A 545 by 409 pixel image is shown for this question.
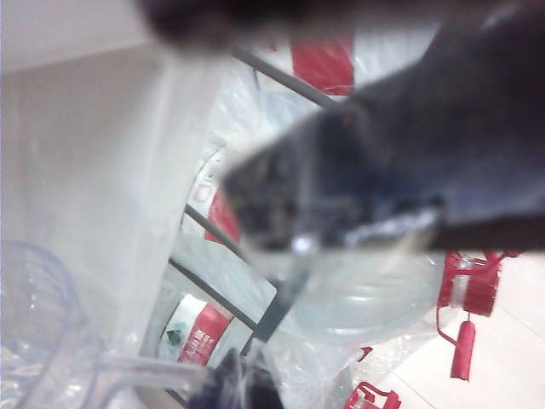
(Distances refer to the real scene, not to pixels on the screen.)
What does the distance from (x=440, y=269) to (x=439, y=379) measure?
0.788 m

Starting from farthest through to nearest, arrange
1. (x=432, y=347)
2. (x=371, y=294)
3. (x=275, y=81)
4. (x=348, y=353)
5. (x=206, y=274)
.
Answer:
(x=432, y=347) → (x=348, y=353) → (x=206, y=274) → (x=371, y=294) → (x=275, y=81)

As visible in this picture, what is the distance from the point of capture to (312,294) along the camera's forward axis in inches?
16.37

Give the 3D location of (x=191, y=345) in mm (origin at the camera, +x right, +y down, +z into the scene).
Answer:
(-141, 223, 619)

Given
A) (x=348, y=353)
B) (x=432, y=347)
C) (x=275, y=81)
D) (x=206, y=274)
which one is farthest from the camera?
(x=432, y=347)

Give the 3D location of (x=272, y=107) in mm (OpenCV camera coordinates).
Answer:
(-7, -92, 363)

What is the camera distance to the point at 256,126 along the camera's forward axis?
1.238 feet

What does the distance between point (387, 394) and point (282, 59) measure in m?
0.513

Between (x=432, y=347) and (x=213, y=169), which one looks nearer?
(x=213, y=169)

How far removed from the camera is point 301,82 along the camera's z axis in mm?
327

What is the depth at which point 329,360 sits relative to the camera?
0.618 meters

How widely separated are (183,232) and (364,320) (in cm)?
24.2

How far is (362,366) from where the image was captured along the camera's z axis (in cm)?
78.3

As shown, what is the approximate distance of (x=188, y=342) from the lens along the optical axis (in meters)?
0.622

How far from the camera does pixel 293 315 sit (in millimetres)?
435

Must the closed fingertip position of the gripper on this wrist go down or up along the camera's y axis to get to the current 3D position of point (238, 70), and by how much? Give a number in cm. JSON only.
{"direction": "up", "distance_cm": 16.2}

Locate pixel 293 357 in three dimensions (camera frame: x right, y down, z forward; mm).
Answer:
(21, 236, 601)

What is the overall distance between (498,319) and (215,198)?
4.127 ft

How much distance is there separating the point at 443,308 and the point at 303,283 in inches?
7.13

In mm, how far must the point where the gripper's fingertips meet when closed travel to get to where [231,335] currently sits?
534

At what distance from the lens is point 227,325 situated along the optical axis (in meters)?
0.614

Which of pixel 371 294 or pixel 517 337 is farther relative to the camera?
pixel 517 337

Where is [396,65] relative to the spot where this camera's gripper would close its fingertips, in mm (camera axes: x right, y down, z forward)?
(93, -139, 184)

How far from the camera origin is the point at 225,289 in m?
0.481

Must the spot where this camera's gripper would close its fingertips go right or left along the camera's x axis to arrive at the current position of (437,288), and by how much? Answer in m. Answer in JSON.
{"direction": "right", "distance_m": 0.182}

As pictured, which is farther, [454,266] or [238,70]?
[454,266]

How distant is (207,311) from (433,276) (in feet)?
1.205
